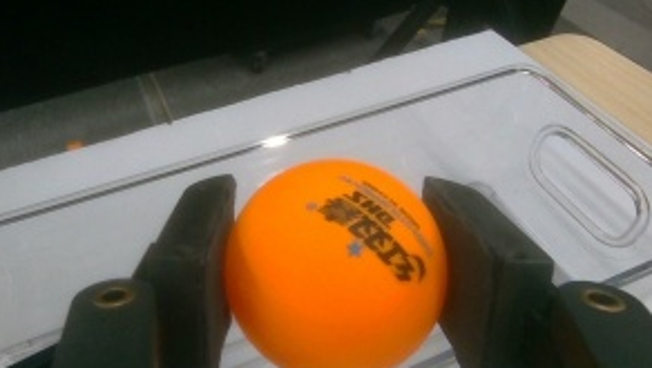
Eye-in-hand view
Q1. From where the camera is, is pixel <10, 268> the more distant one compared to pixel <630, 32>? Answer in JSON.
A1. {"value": false}

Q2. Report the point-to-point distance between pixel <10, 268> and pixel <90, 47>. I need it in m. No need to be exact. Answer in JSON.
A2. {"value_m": 0.94}

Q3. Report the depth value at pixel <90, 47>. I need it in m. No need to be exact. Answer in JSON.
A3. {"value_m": 0.97}

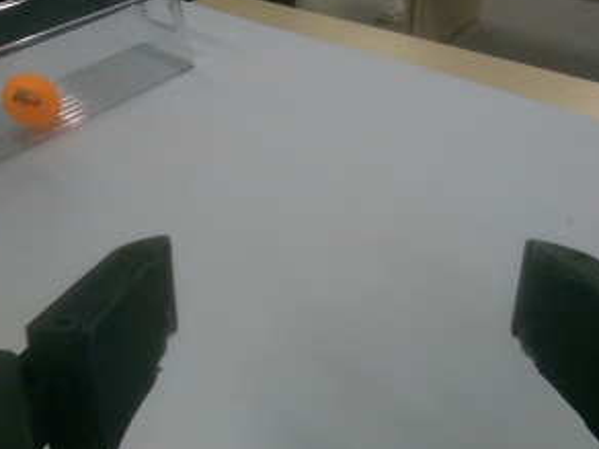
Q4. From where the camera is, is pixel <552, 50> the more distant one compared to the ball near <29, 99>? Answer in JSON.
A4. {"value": true}

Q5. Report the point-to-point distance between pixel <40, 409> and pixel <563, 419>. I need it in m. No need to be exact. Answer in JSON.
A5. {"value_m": 0.19}

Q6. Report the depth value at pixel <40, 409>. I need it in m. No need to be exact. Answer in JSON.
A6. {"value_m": 0.06}

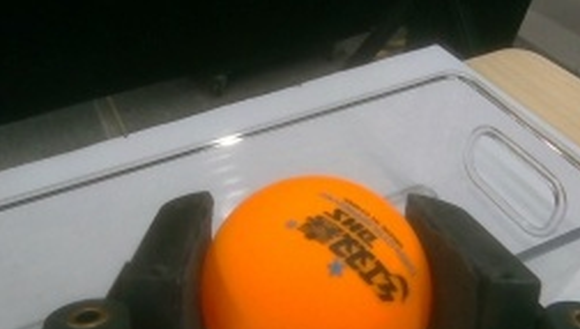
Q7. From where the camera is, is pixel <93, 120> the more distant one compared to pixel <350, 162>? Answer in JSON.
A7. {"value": true}

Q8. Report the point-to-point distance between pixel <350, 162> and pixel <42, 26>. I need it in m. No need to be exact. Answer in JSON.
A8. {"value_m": 0.89}

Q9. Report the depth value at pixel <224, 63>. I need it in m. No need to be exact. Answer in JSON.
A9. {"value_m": 1.22}

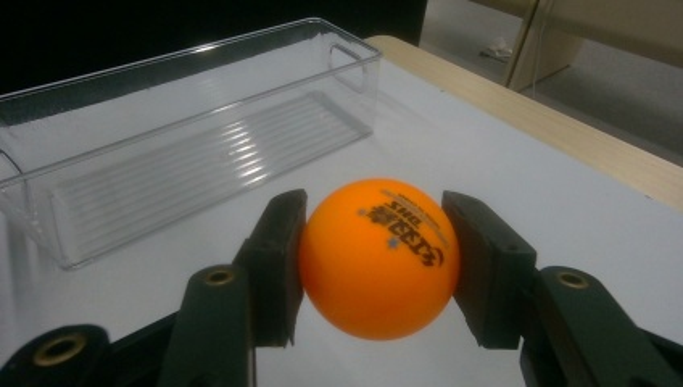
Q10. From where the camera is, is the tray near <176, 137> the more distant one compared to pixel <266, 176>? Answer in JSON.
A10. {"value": false}

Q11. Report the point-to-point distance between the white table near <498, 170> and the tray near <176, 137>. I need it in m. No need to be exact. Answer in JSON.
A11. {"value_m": 0.24}

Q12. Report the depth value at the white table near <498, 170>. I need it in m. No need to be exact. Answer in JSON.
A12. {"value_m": 0.29}

